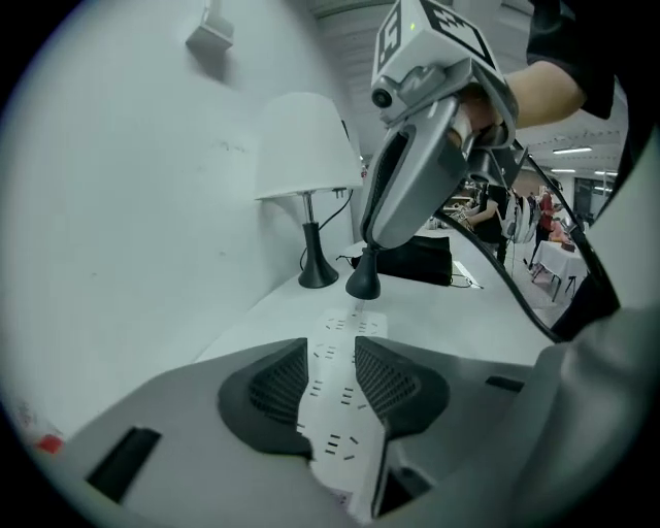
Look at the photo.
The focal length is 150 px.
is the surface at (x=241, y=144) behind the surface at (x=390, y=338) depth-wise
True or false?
True

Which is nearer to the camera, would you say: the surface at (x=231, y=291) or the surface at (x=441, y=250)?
surface at (x=231, y=291)

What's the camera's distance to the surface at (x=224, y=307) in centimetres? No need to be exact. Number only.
24

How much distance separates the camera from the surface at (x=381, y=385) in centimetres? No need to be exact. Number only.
7

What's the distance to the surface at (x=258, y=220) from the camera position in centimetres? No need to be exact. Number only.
31

